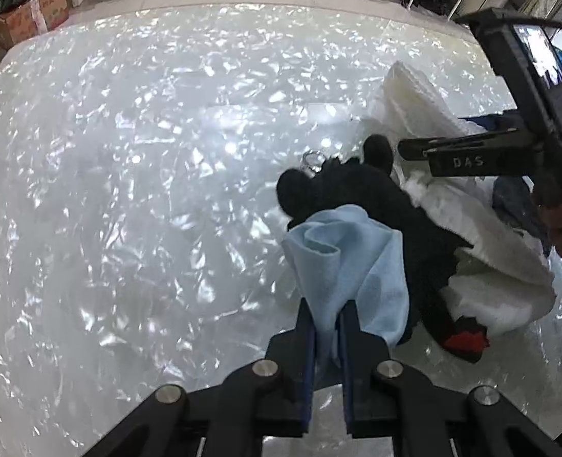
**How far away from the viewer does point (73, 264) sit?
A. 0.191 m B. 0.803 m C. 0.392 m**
A

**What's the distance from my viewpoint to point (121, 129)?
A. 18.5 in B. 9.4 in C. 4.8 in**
B

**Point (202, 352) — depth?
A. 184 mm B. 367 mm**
A

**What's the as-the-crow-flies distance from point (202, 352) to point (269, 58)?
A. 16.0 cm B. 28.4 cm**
B

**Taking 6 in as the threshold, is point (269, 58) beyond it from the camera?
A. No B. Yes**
B

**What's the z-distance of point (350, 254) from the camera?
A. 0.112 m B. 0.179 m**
A

